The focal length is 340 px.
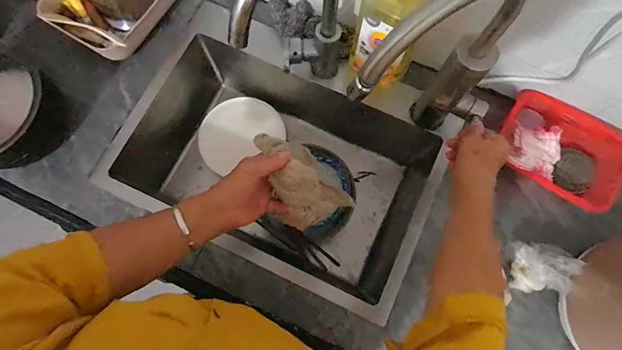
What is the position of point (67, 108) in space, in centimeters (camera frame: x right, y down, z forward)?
(-43.3, -11.7, 59.6)

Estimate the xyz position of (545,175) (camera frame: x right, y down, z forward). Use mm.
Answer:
(406, 0, 581)

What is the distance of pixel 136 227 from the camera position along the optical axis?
0.38m

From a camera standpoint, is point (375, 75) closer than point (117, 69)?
Yes

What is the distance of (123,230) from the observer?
1.226ft

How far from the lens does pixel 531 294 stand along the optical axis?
55.5 centimetres

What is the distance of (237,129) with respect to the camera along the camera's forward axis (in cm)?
79.9

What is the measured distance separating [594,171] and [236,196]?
23.44 inches

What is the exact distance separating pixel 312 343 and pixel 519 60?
56.6cm

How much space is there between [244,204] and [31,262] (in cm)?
21.3

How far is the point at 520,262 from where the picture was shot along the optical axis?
556 millimetres

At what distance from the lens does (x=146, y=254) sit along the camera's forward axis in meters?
0.37

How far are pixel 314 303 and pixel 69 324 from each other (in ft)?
1.16

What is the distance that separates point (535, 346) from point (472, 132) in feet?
1.25

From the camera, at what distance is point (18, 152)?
56.7cm

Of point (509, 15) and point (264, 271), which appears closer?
point (509, 15)

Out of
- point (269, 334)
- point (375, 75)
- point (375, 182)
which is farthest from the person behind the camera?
point (375, 182)

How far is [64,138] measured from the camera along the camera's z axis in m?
0.60

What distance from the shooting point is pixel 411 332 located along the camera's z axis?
0.36 metres

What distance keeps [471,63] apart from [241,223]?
0.37 m

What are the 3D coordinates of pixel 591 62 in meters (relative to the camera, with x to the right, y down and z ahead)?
(0.411, -0.165, 0.492)

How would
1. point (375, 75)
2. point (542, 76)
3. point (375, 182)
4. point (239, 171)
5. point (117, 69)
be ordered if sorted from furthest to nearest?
point (375, 182) → point (117, 69) → point (542, 76) → point (239, 171) → point (375, 75)

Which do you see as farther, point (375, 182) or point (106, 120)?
point (375, 182)
